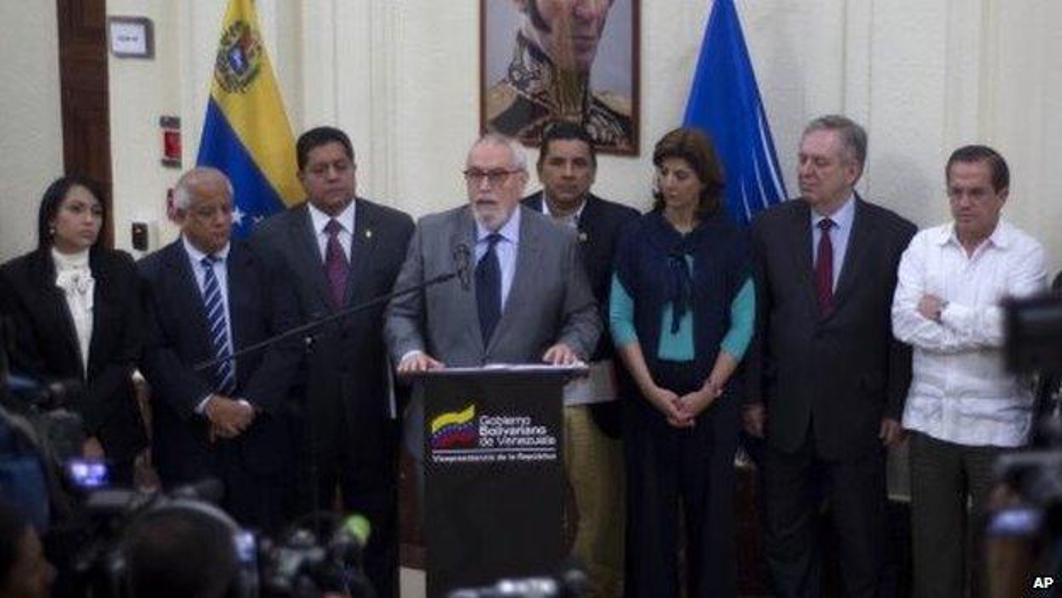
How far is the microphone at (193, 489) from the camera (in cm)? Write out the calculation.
Opposite edges: (169, 491), (221, 502)
Physical size parallel to the image plane ~ 11.0 cm
Size in pixels = sqrt((221 - 169)**2 + (502 - 491)**2) = 53 px
Focal length ~ 2330 px
Depth = focal length * physical size / size in pixels = 2330 * 11.0 / 53 = 483.6 cm
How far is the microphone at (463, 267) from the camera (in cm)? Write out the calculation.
Opposite edges: (461, 243), (464, 291)
Physical size parallel to the image plane ~ 16.5 cm
Size in pixels = sqrt((464 - 461)**2 + (291 - 243)**2) = 48 px
Depth = focal length * physical size / size in pixels = 2330 * 16.5 / 48 = 800.9 cm
